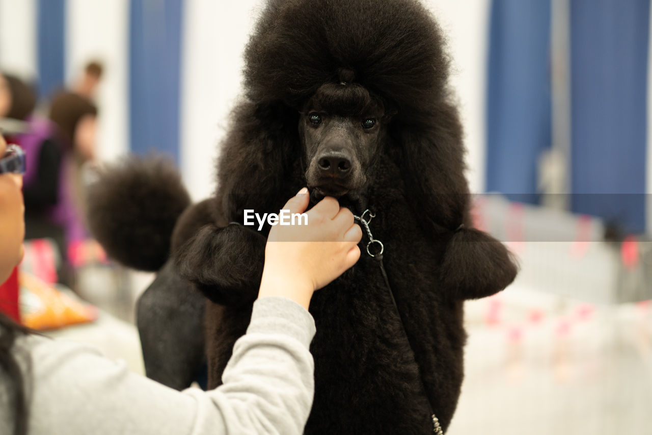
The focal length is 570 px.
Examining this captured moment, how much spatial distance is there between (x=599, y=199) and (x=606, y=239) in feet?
1.91

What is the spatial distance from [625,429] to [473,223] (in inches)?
48.3

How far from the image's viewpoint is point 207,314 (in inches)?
32.0

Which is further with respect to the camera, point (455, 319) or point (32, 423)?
point (455, 319)

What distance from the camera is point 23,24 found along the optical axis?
610 cm

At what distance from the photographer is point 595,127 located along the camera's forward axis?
2898 mm

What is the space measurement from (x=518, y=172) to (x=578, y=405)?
1541 millimetres

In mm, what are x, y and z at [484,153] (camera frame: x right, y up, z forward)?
(886, 358, 3176)

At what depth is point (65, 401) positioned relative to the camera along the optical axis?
44 centimetres

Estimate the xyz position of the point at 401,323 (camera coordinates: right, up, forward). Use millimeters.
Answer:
(91, -129, 692)

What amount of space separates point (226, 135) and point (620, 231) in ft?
6.10

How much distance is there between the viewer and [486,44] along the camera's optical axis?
3082 millimetres

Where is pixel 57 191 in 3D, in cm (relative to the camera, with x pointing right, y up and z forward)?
(-107, 10, 227)

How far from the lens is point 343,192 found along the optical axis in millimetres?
658

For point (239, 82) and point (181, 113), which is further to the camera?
point (181, 113)

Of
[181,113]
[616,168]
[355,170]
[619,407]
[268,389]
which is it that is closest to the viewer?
[268,389]

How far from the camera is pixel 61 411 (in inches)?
17.1

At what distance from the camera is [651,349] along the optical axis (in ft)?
6.50

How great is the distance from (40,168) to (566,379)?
2028mm

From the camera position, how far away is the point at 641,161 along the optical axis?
108 inches

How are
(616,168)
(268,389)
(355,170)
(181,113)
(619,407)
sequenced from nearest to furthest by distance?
(268,389)
(355,170)
(619,407)
(616,168)
(181,113)

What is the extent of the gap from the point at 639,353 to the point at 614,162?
1.16m

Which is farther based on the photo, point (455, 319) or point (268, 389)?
point (455, 319)
